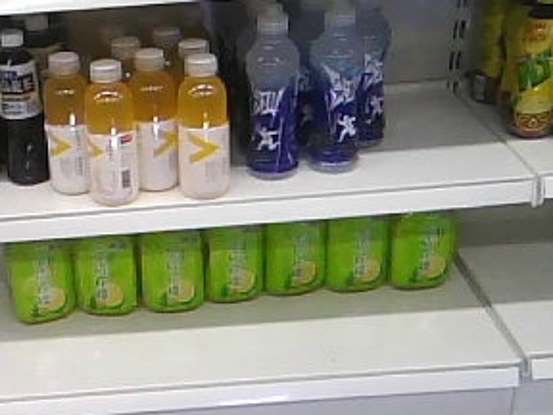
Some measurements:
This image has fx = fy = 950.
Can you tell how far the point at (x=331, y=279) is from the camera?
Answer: I'd say 154 centimeters.
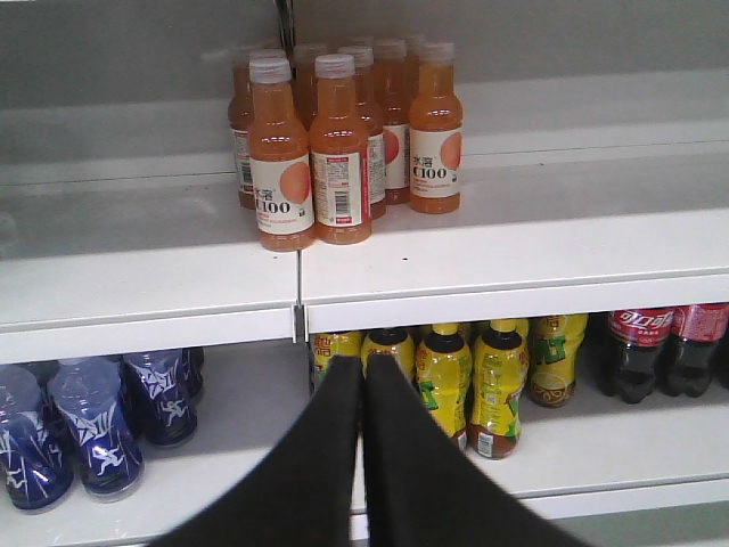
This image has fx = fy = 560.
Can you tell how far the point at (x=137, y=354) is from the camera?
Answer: I'd say 68 centimeters.
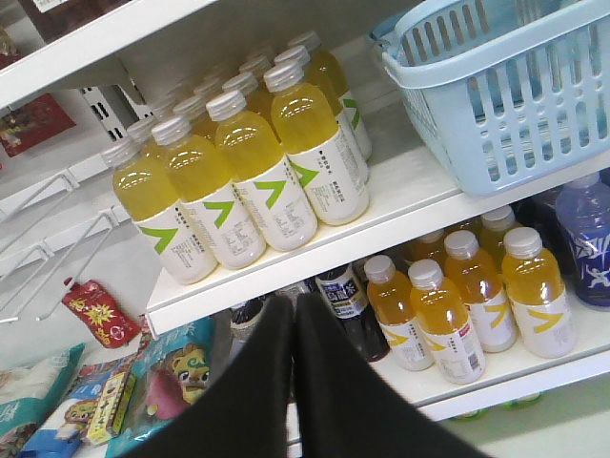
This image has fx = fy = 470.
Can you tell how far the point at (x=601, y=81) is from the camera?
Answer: I'd say 40 centimeters.
